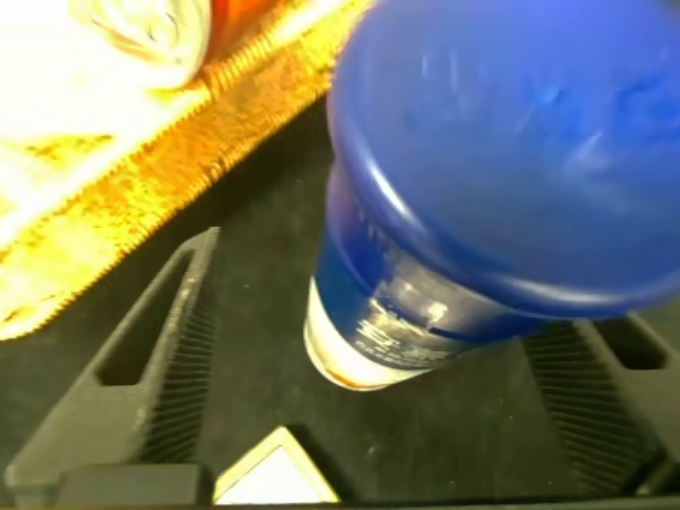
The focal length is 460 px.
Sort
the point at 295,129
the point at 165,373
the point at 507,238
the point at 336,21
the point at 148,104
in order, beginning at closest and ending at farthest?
the point at 507,238
the point at 165,373
the point at 148,104
the point at 336,21
the point at 295,129

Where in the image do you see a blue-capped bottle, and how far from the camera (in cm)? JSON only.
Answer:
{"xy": [517, 184], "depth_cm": 5.7}

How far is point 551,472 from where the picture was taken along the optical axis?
8.16 inches

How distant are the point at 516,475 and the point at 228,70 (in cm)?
21.0

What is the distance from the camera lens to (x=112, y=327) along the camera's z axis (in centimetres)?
20.1

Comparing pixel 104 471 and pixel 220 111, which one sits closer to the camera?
pixel 104 471

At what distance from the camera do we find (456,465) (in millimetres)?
203

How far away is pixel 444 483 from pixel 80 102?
0.738ft

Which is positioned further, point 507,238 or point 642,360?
point 642,360

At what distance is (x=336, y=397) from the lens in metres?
0.20

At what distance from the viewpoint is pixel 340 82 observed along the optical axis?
0.203ft

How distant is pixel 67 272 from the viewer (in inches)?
7.40

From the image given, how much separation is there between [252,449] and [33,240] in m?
0.11

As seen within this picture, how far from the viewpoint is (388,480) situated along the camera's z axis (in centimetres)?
19.6

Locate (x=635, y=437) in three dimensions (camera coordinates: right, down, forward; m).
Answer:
(0.050, 0.031, 0.079)

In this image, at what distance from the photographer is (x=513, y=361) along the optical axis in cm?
22.2

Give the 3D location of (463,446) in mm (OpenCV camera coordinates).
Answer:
(55, 86, 206)

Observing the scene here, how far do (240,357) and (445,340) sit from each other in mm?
139
